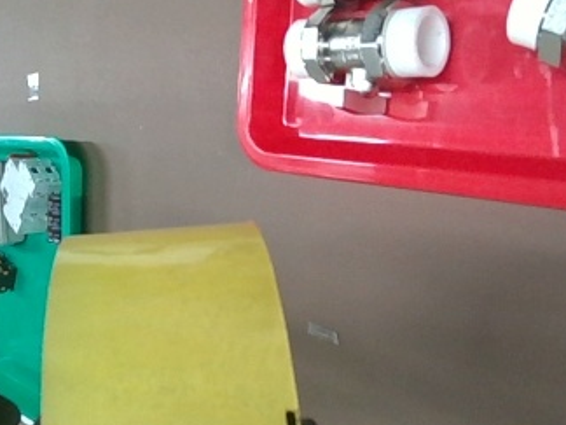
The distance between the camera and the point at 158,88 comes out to sixty-two centimetres.
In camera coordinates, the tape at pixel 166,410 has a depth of thirteen centimetres.
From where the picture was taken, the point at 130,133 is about sixty-five centimetres away.
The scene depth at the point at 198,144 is fifty-nine centimetres.
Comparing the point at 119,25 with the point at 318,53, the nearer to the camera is the point at 318,53.
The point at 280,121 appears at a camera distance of fifty-one centimetres.
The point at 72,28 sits seventy-one centimetres from the camera.
